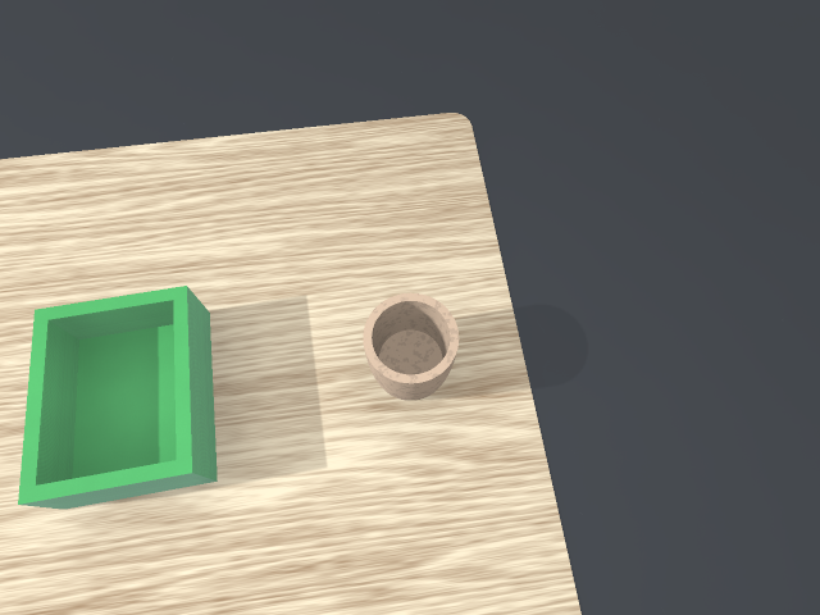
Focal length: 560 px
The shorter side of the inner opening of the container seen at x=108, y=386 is 65 mm.
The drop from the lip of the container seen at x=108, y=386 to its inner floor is 31 mm.
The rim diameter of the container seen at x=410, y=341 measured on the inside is 40 mm.
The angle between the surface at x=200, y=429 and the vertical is 0°.
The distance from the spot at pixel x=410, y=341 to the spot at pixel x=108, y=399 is 170 mm.
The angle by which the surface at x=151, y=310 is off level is 89°.
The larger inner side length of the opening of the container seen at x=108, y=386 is 85 mm.
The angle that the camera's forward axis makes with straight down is 23°.
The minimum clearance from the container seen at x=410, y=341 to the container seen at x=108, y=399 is 89 mm.
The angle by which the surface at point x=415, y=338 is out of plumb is 89°.
